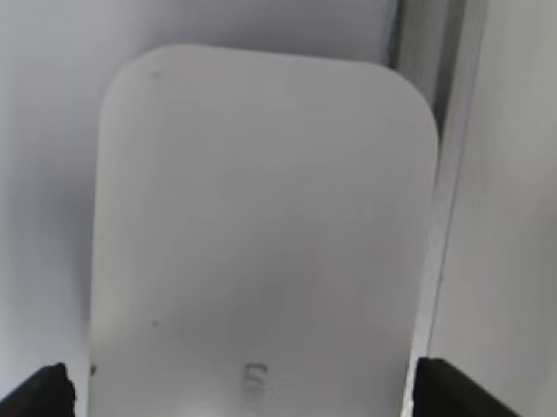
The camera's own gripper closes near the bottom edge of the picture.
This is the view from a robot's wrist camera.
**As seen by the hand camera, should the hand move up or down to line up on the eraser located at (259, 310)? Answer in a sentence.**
Seen from the hand camera, aiming at the eraser located at (259, 310) calls for a shift up.

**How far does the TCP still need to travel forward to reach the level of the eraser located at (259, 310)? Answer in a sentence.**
Along where the gripper points, the separation between its tips and the eraser located at (259, 310) is 0.4 in.

